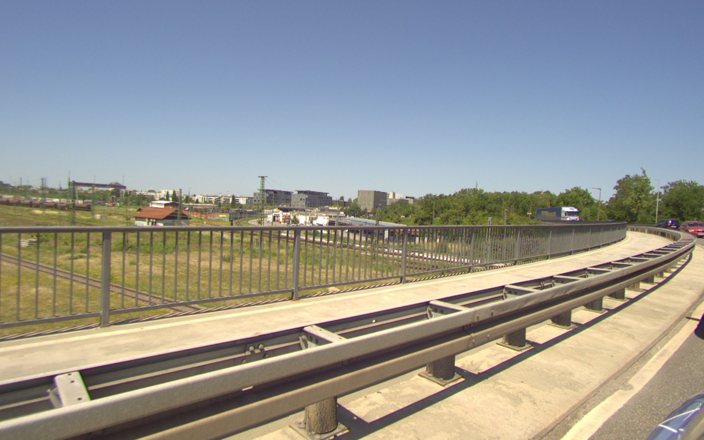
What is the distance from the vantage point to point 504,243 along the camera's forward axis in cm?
999

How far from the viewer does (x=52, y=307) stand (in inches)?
1337

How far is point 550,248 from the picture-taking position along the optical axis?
12.5 metres

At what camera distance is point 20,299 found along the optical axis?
36028 millimetres

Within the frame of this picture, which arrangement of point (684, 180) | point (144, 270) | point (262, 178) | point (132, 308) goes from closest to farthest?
point (132, 308)
point (144, 270)
point (262, 178)
point (684, 180)

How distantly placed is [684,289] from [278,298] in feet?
118

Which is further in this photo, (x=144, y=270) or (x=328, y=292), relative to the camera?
(x=144, y=270)

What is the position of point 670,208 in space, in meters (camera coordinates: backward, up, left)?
(-75.34, 1.99, -55.87)

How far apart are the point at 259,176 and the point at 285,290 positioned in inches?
1367

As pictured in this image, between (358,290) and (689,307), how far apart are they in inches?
1640

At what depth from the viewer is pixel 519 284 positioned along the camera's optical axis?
7.84m

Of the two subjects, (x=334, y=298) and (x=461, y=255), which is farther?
(x=334, y=298)

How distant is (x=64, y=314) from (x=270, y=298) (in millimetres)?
17044

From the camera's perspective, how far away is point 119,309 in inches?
1361

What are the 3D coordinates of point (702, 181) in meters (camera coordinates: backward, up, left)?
(-74.07, 6.41, -60.29)

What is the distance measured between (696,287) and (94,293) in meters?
45.1

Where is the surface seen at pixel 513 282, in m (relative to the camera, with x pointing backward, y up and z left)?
(-8.00, -1.14, -3.04)

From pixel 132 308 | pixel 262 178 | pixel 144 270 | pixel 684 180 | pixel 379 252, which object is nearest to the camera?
pixel 379 252

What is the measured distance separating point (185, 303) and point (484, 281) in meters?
37.0

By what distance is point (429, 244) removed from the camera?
7.88m

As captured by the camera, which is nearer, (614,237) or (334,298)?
(614,237)

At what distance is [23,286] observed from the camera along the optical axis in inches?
1605

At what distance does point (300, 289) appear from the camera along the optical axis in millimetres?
46734
